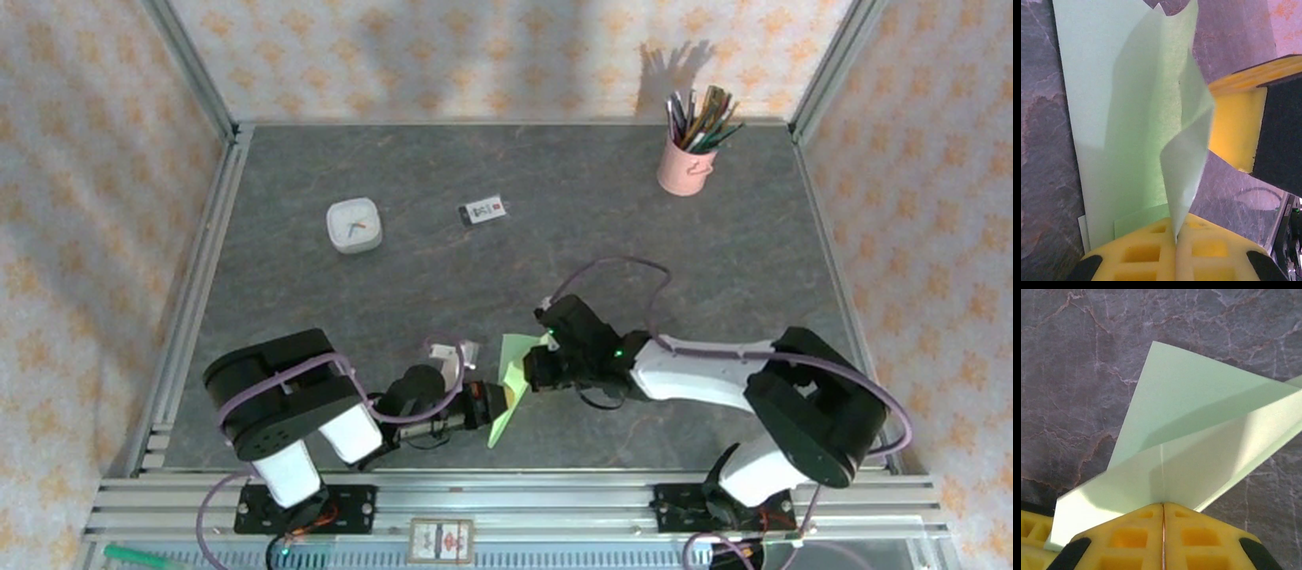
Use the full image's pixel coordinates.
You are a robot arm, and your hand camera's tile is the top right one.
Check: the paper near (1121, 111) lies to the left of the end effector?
yes
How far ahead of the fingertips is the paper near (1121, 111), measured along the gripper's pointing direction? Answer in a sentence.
Moving straight along its axis, the tool tip reaches the level of the paper near (1121, 111) after 3.0 cm.
